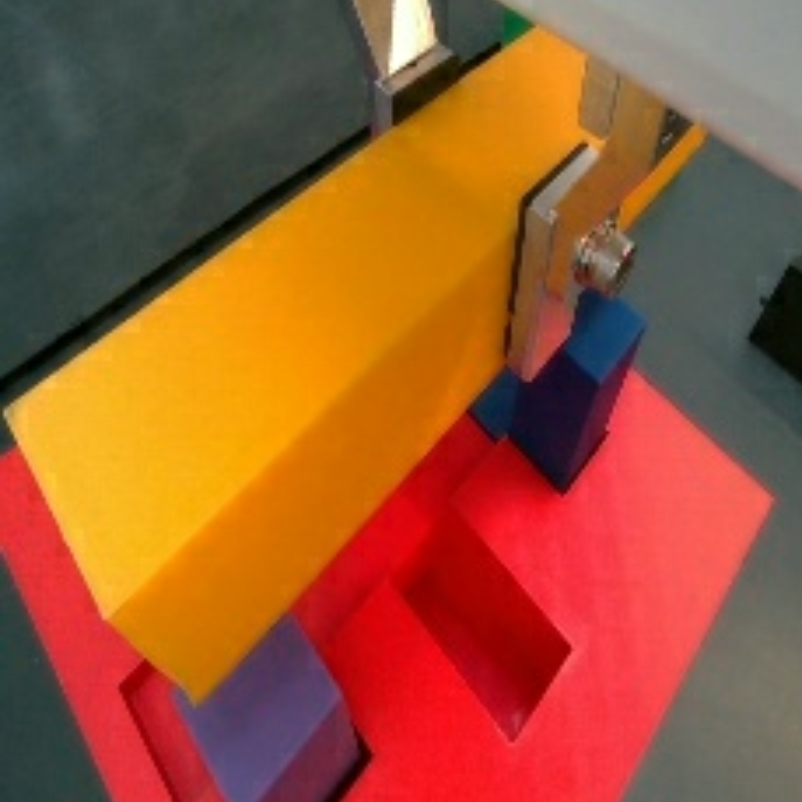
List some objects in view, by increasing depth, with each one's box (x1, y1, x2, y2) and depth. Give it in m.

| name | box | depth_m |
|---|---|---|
| blue block | [511, 291, 644, 490] | 0.203 |
| blue block | [469, 368, 522, 441] | 0.252 |

